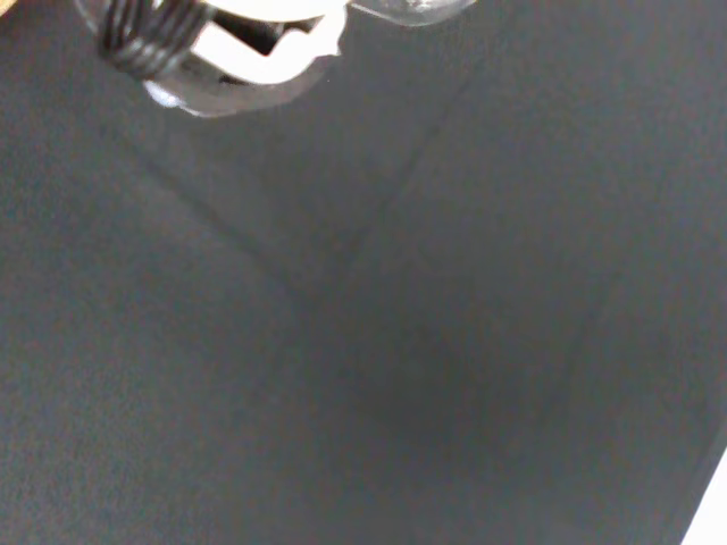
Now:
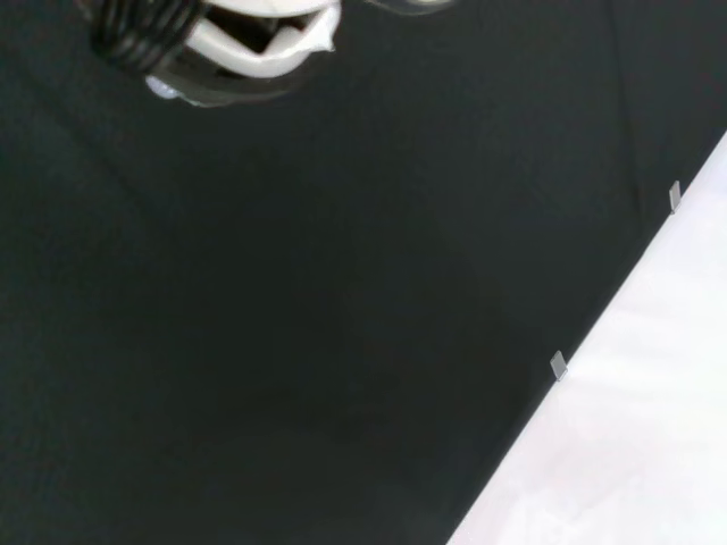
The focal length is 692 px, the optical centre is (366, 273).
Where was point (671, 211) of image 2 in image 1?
out of view
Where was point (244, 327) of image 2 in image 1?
[373, 370]
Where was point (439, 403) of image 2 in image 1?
[611, 435]
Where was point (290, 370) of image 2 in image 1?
[431, 412]
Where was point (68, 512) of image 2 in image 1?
out of view
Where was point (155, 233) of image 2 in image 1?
[265, 284]
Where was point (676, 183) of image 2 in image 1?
out of view
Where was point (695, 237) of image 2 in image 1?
out of view
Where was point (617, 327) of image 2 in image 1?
out of view
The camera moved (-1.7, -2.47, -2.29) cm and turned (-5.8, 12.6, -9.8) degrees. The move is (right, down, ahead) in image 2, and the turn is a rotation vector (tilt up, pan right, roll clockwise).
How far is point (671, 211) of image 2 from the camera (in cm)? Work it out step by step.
Same point in image 1: out of view, so can't triangulate
Depth ~ 87.1 cm
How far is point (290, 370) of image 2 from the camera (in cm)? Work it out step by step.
Same point in image 1: (431, 412)
Lens distortion: small
Corrected for the turn = (431, 412) rotated by (5.8, -12.6, 9.8) degrees = (260, 337)
Parallax in y = 337 - 370 = -33 px
Pixels from centre = 337 - 273 = 64 px
Depth = (focal length * move down - pixels from centre * move ahead) / parallax = (692 * (-2.47) - 64 * (-2.29)) / (-33) = (-1709.24 - (-146.56)) / (-33) = -1562.68 / (-33) = 47.4 cm
